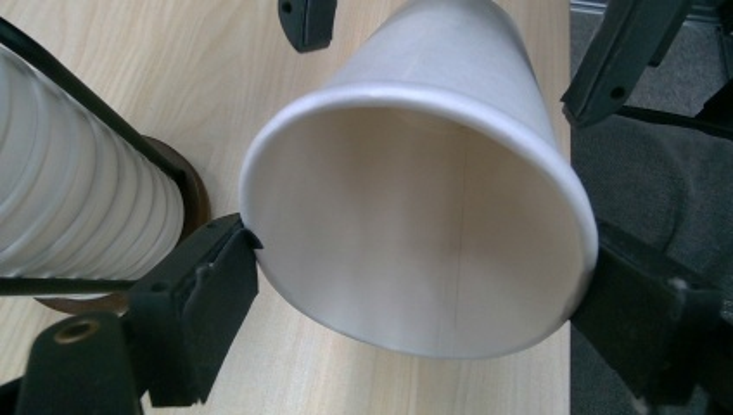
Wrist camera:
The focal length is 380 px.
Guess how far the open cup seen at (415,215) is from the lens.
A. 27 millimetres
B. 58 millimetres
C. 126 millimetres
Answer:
C
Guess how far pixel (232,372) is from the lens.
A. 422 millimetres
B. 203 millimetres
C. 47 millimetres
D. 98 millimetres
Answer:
B
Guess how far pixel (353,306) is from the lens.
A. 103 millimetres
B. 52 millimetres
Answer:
A
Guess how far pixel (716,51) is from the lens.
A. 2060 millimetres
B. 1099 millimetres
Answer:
B
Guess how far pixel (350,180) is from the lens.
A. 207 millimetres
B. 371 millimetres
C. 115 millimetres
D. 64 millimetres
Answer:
C
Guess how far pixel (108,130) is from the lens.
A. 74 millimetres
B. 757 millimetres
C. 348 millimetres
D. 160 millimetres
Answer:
D
